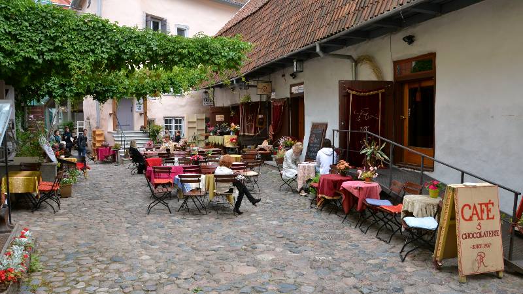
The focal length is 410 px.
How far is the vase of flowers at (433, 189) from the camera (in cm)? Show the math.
Opposite edges: (433, 180), (433, 198)
Physical size ≈ 26.7 cm
Apparent size = 198 − 180 = 18 px
Depth = focal length × physical size / apparent size = 410 × 26.7 / 18 = 608.2 cm
